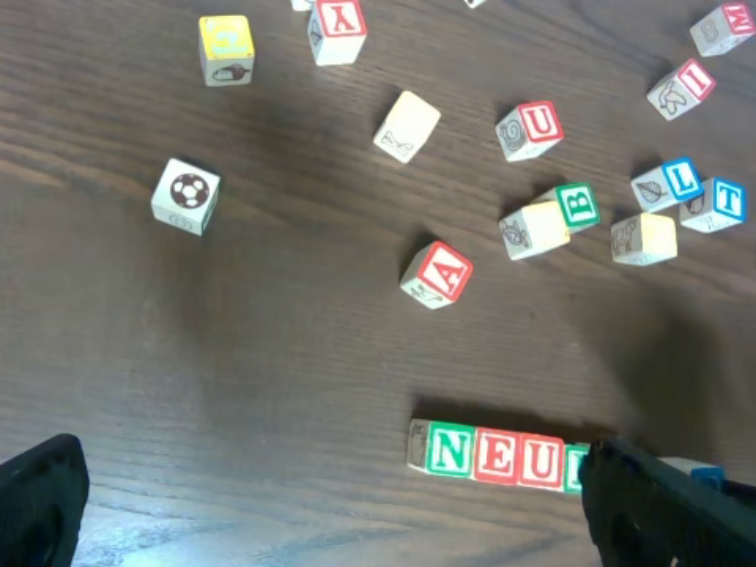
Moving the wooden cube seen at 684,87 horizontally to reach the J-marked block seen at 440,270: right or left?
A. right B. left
B
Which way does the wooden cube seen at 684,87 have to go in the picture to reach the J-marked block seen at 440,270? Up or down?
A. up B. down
B
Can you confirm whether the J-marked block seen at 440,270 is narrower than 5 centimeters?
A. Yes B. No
A
